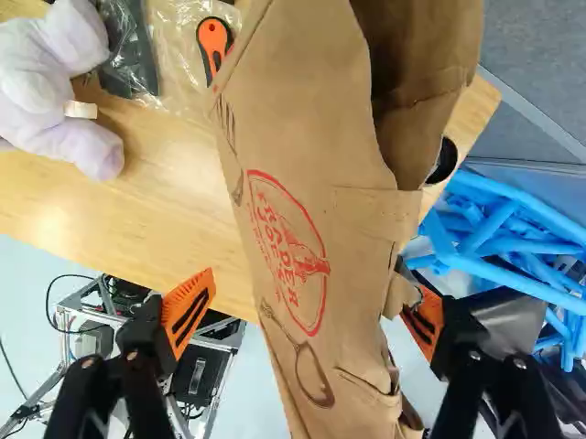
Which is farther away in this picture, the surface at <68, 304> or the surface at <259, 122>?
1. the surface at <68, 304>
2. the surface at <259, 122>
1
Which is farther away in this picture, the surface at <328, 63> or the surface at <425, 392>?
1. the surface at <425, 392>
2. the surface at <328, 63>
1
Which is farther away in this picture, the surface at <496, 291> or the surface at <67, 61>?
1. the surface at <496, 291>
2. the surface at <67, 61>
1
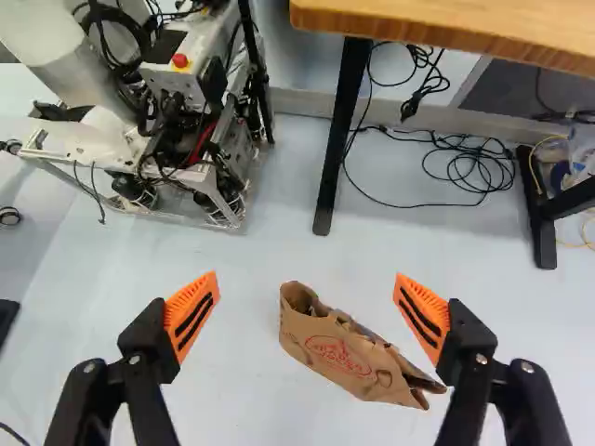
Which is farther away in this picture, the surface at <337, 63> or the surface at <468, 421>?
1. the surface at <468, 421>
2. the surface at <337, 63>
2
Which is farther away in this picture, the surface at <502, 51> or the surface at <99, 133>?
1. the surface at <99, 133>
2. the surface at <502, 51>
1
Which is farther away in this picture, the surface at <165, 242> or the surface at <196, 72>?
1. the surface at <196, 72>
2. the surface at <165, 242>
2
